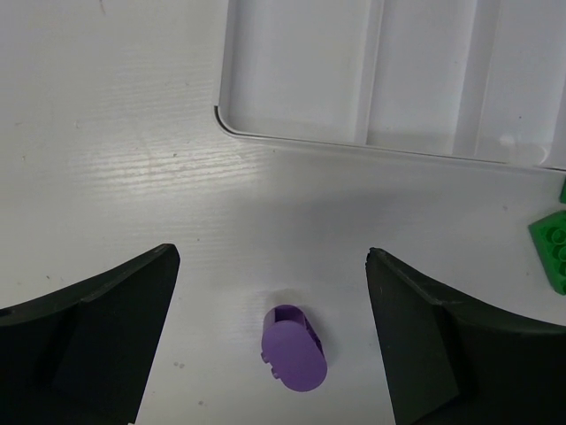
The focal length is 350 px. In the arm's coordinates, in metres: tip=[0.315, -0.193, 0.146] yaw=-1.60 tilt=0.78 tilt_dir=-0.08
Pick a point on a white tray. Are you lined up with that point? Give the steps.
White tray: at (458, 79)
Where the gripper would land if lowered straight down: (268, 219)
Offset right in the image ≈ 0.147 m
Offset up in the image ≈ 0.110 m
Image right, in the arm's axes = (cos(yaw), sin(yaw)) = (cos(-1.60), sin(-1.60)) = (-0.029, -1.000)
Image up, in the arm's axes = (-sin(yaw), cos(yaw)) = (1.000, -0.029)
Move = offset right × image right + offset up × image up = 0.147 × (-0.029, -1.000) + 0.110 × (1.000, -0.029) = (0.106, -0.150) m
New position = tip + move = (0.315, -0.193) + (0.106, -0.150) = (0.421, -0.343) m
Distance to move = √(0.106² + (-0.150)²) = 0.184 m
Lined up (within 0.02 m)? 0.184 ≥ 0.02, so no
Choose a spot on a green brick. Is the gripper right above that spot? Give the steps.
Green brick: at (549, 230)
Where the gripper would land if lowered straight down: (268, 219)
Offset right in the image ≈ 0.229 m
Offset up in the image ≈ -0.008 m
Image right, in the arm's axes = (cos(yaw), sin(yaw)) = (cos(-1.60), sin(-1.60)) = (-0.029, -1.000)
Image up, in the arm's axes = (-sin(yaw), cos(yaw)) = (1.000, -0.029)
Move = offset right × image right + offset up × image up = 0.229 × (-0.029, -1.000) + (-0.008) × (1.000, -0.029) = (-0.015, -0.229) m
New position = tip + move = (0.315, -0.193) + (-0.015, -0.229) = (0.300, -0.422) m
Distance to move = √((-0.015)² + (-0.229)²) = 0.229 m
Lined up (within 0.02 m)? 0.229 ≥ 0.02, so no
